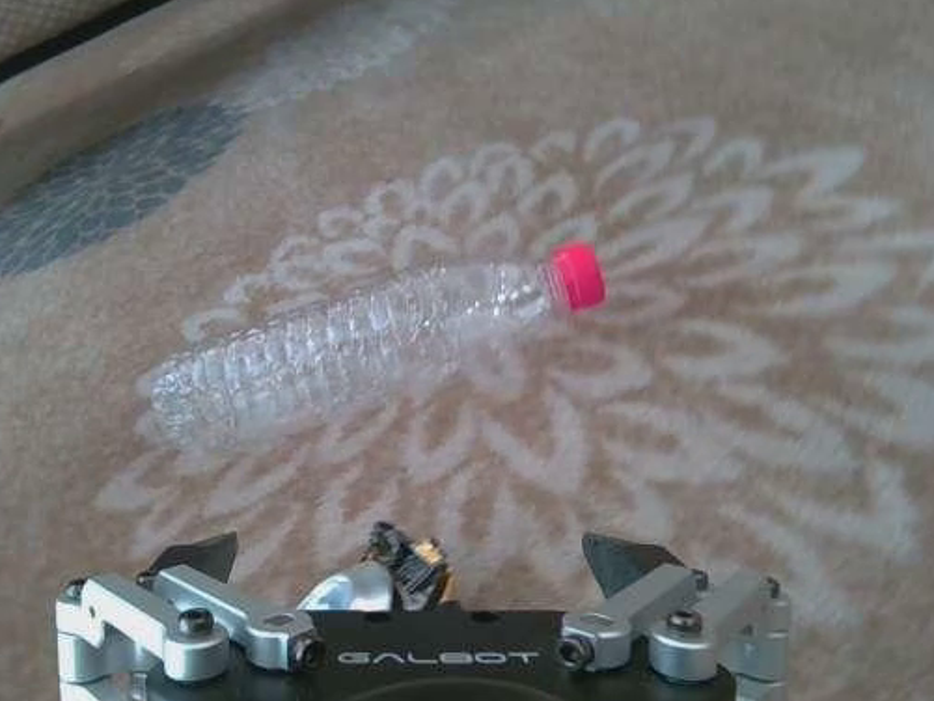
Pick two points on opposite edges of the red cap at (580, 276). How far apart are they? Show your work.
True size ≈ 3.1 cm
Edges: (567, 245), (592, 305)
Size in the image = √((592 - 567)² + (305 - 245)²) = 65 px
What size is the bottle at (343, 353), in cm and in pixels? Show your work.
True size ≈ 23.0 cm
Edges: (156, 418), (599, 266)
Size in the image = √((599 - 156)² + (418 - 266)²) = 468 px
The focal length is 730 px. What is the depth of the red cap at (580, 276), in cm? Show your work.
Distance from the camera = focal length × true size / size in the image = 730 × 3.1 / 65 = 34.8 cm
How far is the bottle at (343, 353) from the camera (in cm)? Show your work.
Distance from the camera = focal length × true size / size in the image = 730 × 23.0 / 468 = 35.9 cm
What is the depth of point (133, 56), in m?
1.403
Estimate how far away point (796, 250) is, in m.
0.360
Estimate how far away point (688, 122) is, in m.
0.485
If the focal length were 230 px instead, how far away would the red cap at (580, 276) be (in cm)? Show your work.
Distance from the camera = focal length × true size / size in the image = 230 × 3.1 / 65 = 11.0 cm
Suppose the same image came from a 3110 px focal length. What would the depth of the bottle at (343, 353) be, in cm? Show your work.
Distance from the camera = focal length × true size / size in the image = 3110 × 23.0 / 468 = 152.8 cm
